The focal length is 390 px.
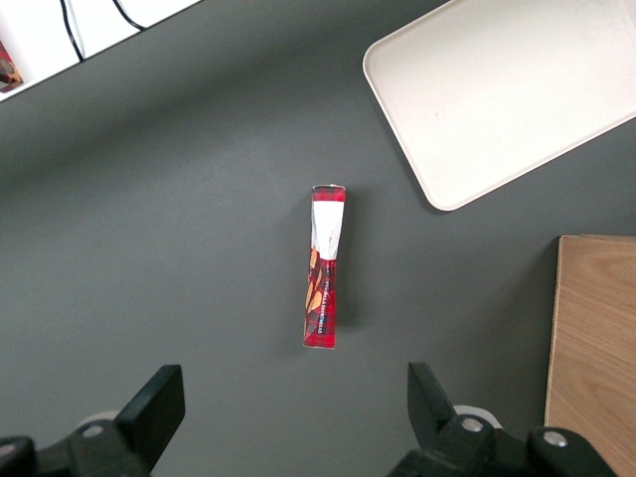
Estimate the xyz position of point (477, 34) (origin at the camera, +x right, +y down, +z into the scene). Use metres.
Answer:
(0.223, -0.298, 0.545)

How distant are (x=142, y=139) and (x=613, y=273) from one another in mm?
664

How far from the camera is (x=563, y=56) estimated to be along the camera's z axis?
0.544 metres

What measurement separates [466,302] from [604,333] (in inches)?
6.87

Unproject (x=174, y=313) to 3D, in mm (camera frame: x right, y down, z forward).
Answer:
(-233, 111, 612)

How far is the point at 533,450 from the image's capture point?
0.311ft

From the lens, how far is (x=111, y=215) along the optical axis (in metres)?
0.597

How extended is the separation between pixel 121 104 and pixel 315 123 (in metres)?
0.294

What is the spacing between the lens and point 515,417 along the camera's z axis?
1.998ft

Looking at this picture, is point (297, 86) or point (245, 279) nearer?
point (297, 86)

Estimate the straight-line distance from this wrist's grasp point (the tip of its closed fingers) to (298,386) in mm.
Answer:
488

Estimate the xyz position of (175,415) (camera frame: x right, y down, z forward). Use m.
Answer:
(-0.053, 0.062, 0.139)

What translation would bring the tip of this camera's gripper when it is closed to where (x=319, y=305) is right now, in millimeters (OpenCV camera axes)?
(10, 26, 328)

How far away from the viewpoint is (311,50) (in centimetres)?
55.7

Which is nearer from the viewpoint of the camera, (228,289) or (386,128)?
(386,128)

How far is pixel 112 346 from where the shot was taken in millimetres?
622

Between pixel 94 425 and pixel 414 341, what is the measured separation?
550 millimetres

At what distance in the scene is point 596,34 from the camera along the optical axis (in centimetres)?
54.0

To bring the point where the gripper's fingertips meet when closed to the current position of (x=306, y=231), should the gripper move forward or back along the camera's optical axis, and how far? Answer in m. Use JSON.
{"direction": "forward", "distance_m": 0.426}

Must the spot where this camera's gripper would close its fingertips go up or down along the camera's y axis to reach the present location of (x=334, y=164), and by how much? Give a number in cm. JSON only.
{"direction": "up", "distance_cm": 17.0}

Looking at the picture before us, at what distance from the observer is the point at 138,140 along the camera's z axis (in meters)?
0.582

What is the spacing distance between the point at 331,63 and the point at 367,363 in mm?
458

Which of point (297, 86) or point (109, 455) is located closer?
point (109, 455)

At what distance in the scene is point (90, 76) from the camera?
574 millimetres

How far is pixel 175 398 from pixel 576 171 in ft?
2.045
